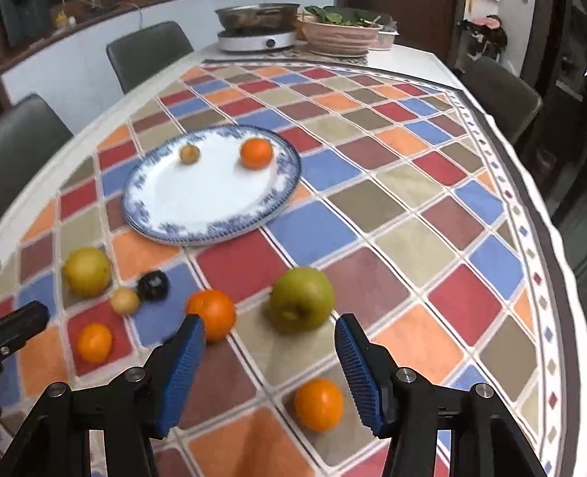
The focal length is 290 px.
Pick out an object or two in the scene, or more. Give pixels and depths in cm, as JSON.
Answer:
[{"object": "round green apple", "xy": [302, 299], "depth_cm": 18.8}, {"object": "cooker", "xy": [256, 40], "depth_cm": 66.4}, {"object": "small brownish fruit", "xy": [189, 154], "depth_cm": 33.6}, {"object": "blue-rimmed white china plate", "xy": [192, 206], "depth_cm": 29.8}]

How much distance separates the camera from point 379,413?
6.3 centimetres

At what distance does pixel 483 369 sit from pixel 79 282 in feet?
1.19

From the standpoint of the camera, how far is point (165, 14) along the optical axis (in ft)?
3.64

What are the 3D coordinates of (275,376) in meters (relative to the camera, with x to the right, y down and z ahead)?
(-0.012, 0.102, 0.193)

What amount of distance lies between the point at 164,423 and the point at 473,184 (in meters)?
0.42

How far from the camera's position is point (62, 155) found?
404 mm

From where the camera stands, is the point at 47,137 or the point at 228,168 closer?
the point at 228,168

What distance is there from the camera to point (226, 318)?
19.5cm

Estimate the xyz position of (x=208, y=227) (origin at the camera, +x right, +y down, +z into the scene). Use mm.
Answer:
(-83, -11, 270)

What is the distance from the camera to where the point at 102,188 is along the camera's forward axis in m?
0.33

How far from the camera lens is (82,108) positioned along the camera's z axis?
0.85m

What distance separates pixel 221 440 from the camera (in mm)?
159

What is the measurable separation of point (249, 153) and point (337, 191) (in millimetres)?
111

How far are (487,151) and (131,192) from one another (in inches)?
22.15

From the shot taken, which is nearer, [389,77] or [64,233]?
[64,233]

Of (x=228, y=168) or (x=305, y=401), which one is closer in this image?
(x=305, y=401)

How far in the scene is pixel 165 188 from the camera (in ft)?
1.04
